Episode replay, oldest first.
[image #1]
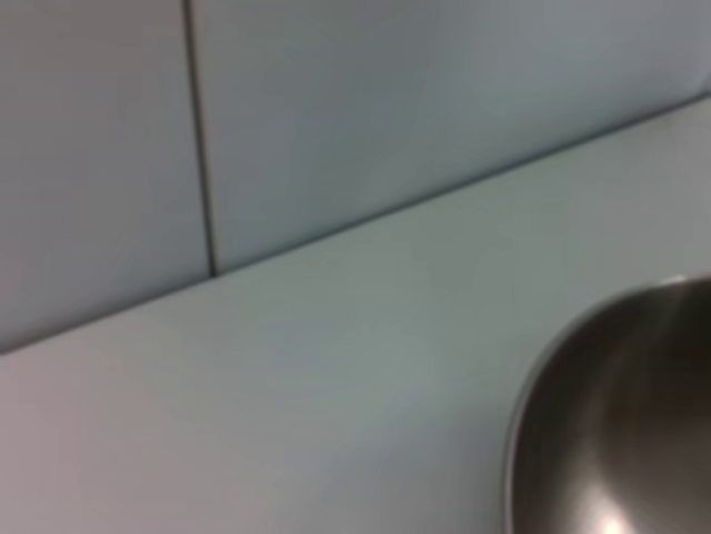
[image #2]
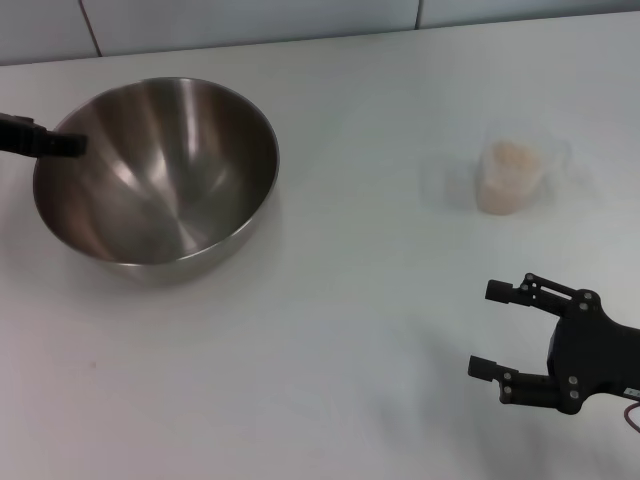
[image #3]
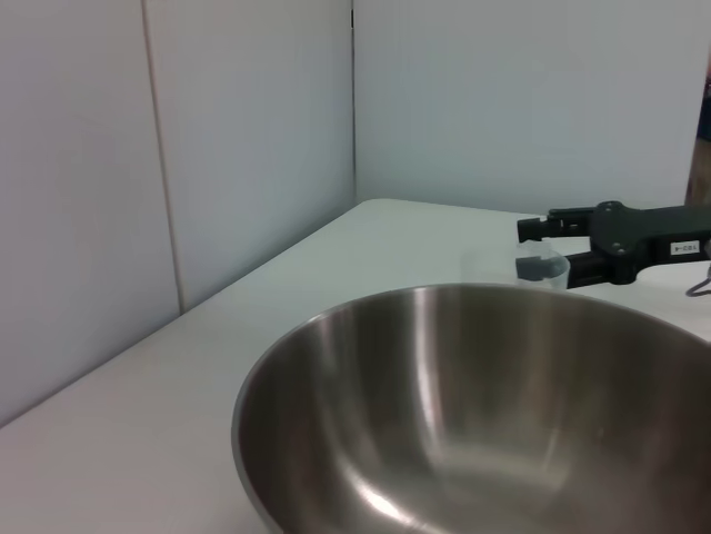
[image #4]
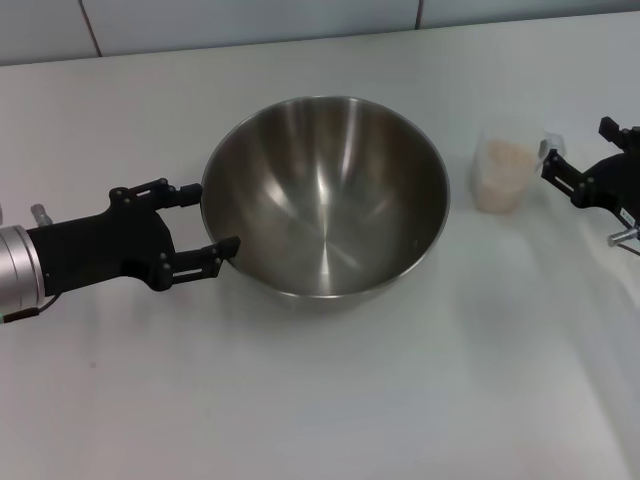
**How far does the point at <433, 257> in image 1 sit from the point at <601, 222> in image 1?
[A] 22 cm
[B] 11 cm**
[B]

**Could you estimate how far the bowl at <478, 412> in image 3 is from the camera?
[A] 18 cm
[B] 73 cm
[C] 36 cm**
[C]

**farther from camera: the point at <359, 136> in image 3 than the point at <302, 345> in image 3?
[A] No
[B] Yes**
[B]

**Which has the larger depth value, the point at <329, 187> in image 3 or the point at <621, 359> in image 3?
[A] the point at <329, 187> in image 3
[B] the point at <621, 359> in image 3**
[A]

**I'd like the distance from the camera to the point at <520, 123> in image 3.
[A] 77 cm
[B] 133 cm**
[A]

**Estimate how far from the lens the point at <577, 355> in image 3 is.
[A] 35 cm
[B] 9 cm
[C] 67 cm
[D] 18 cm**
[A]

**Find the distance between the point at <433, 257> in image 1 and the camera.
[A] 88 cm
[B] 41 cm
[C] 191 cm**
[B]

